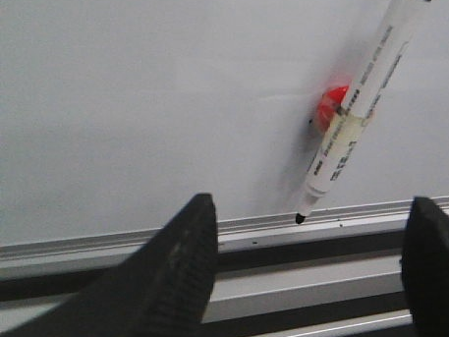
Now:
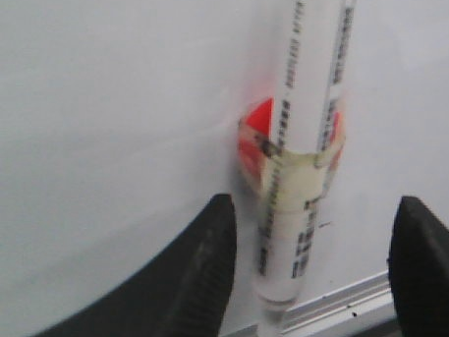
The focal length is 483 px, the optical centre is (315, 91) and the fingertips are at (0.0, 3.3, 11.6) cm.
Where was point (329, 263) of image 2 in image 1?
[337, 189]
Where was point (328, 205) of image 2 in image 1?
[356, 149]
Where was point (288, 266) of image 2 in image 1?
[331, 173]
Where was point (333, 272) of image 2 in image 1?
[337, 194]
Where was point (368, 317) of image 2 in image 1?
[348, 229]
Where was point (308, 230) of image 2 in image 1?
[346, 157]
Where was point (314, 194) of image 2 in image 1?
[355, 139]
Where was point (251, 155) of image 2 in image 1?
[326, 112]
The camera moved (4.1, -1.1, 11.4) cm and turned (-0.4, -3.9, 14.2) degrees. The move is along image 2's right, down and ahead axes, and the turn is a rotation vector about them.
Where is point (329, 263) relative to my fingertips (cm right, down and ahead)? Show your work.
Match in image 1: (337, 189)
Lens distortion: small
Without the rotation = (337, 189) rotated by (0.4, 3.9, -14.2) degrees = (393, 174)
Parallax in y = 174 - 263 = -89 px
Pixels from centre = 174 - 91 = 83 px
Depth = (focal length * move down - pixels from centre * move ahead) / parallax = (483 * (-1.1) - 83 * 11.4) / (-89) = (-531.3 - 946.2) / (-89) = -1477.5 / (-89) = 16.6 cm
Right of the camera = (x - centre x) * depth / focal length = (329 - 315) * 16.6 / 483 = 0.5 cm
Down from the camera = (y - centre y) * depth / focal length = (263 - 91) * 16.6 / 483 = 5.9 cm
Offset = (right, down, depth) - fingertips = (0.5, 5.9, 16.6) - (0.0, 3.3, 11.6) = (0.5, 2.6, 5.0) cm
Between the fingers? no
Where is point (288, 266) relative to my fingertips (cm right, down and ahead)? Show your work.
Match in image 1: (331, 173)
Lens distortion: small
Without the rotation = (331, 173) rotated by (0.4, 3.9, -14.2) degrees = (383, 160)
Parallax in y = 160 - 266 = -106 px
Pixels from centre = 160 - 91 = 69 px
Depth = (focal length * move down - pixels from centre * move ahead) / parallax = (483 * (-1.1) - 69 * 11.4) / (-106) = (-531.3 - 786.6) / (-106) = -1317.9 / (-106) = 12.4 cm
Right of the camera = (x - centre x) * depth / focal length = (288 - 315) * 12.4 / 483 = -0.7 cm
Down from the camera = (y - centre y) * depth / focal length = (266 - 91) * 12.4 / 483 = 4.5 cm
Offset = (right, down, depth) - fingertips = (-0.7, 4.5, 12.4) - (0.0, 3.3, 11.6) = (-0.7, 1.2, 0.8) cm
Between the fingers? maybe
